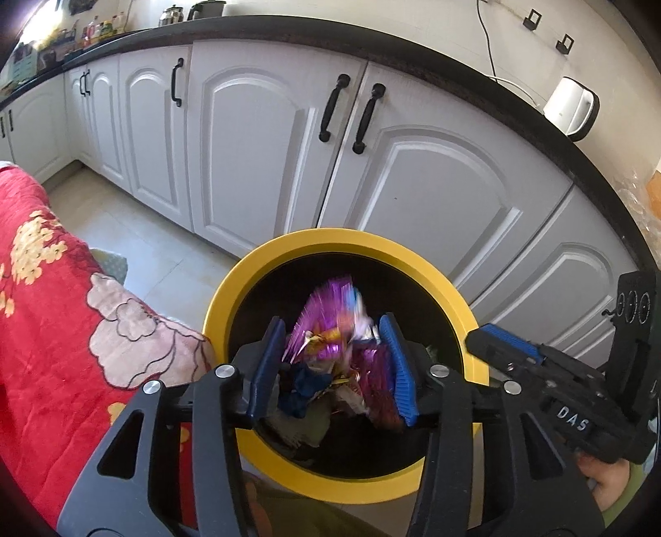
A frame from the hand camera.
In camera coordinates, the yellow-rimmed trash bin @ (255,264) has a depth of 0.234 m.
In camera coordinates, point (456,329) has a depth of 0.255 m.
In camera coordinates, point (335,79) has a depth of 0.331 m.
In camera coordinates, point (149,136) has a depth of 0.546 m.
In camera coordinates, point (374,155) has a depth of 0.396 m.
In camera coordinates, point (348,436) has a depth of 0.316 m.
